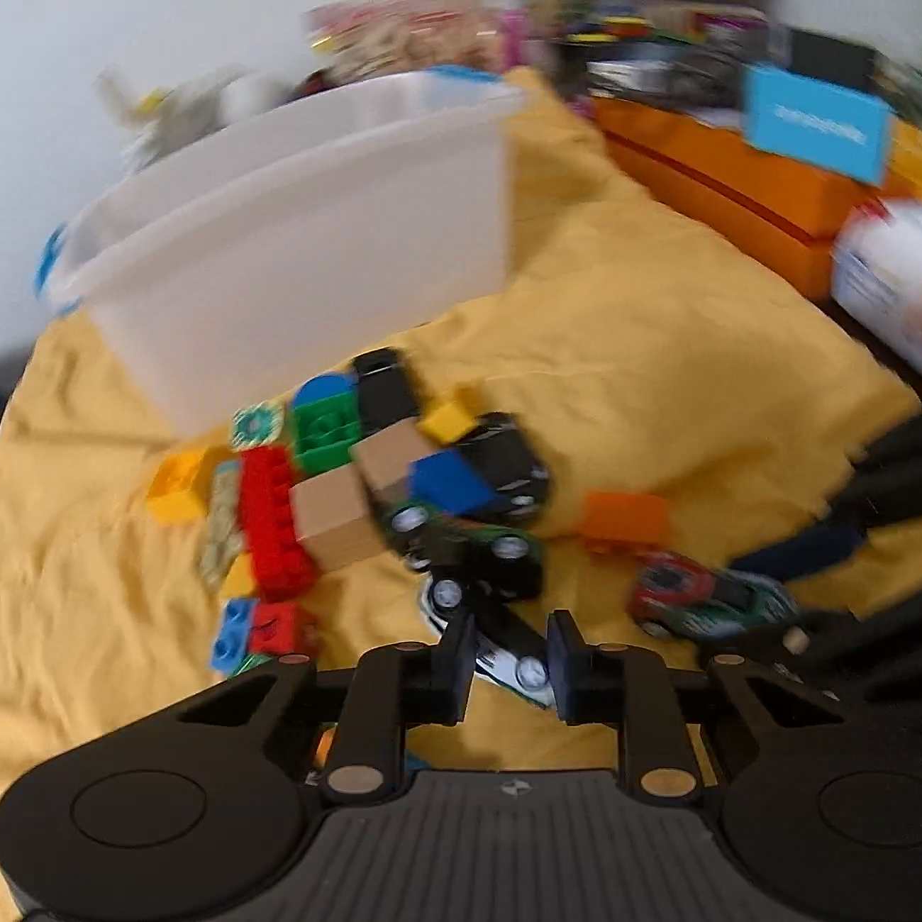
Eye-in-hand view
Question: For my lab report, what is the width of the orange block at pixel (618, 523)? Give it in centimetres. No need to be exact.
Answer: 2

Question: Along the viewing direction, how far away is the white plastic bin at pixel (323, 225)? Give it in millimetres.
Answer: 223

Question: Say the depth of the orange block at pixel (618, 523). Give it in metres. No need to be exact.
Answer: 0.20

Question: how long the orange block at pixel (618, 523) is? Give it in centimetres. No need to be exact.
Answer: 3

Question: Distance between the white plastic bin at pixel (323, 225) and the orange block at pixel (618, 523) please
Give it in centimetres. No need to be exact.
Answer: 20

